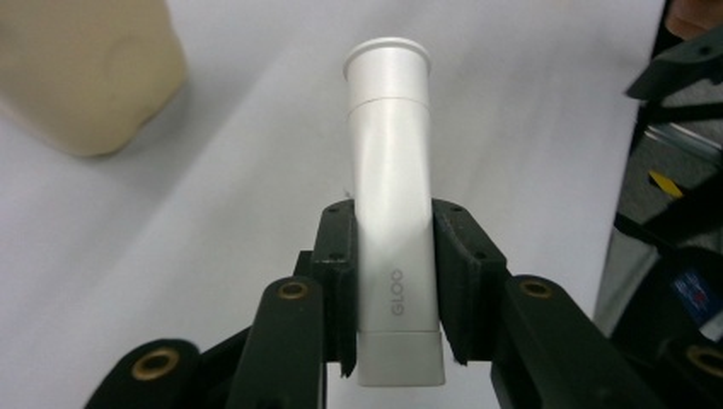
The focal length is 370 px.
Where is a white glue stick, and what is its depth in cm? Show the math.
Position in the image: (391, 171)
Endpoints: (355, 214), (430, 211)
Apparent size = √((430 - 355)² + (214 - 211)²) = 75 px
Physical size ≈ 1.7 cm
Depth = focal length · physical size / apparent size = 370 · 1.7 / 75 = 8.4 cm
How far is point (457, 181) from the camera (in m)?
0.226
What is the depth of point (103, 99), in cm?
16.3
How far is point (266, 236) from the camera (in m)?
0.196
